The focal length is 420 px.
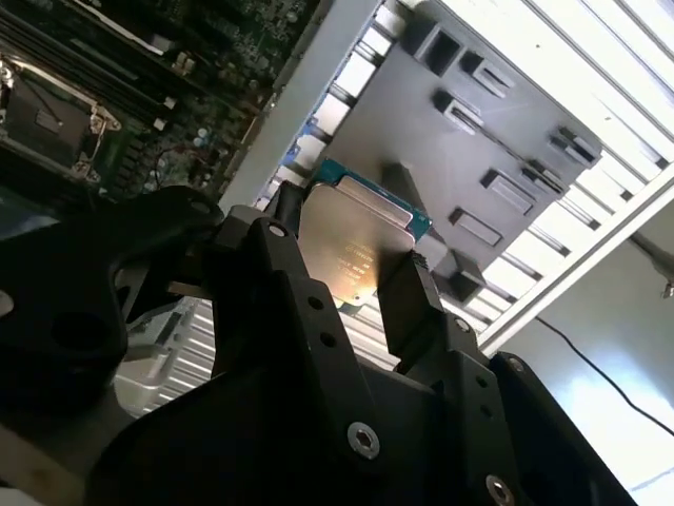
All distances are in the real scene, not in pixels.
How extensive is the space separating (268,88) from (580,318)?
166.5 centimetres

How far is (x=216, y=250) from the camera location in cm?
10.2

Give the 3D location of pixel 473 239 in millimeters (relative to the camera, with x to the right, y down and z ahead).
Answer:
(142, -13, 432)

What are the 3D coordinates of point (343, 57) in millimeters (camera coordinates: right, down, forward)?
(3, -87, 186)

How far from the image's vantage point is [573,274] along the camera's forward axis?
47.0cm

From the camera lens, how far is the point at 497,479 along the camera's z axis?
2.69 inches

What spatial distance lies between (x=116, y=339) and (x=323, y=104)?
33.4 centimetres

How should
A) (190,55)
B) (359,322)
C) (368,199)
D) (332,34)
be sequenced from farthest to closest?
(359,322), (190,55), (332,34), (368,199)

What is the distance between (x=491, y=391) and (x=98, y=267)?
0.273 ft

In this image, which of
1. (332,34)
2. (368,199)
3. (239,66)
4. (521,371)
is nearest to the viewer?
(521,371)

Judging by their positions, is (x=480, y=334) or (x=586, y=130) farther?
(x=480, y=334)

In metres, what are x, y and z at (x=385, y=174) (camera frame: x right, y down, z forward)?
(0.047, -0.073, 0.393)

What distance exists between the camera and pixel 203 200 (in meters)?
0.110

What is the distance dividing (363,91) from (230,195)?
0.622ft

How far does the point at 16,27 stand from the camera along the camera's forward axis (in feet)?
1.014

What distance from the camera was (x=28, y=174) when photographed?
0.370 meters

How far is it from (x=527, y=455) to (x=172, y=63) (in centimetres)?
28.7

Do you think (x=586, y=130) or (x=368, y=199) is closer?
(x=368, y=199)

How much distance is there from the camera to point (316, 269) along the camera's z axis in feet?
0.495

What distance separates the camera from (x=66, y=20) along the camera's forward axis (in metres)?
0.308

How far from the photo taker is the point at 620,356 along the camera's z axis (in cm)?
171.3

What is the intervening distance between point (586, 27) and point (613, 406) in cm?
210.5

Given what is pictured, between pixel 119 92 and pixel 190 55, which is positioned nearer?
pixel 190 55
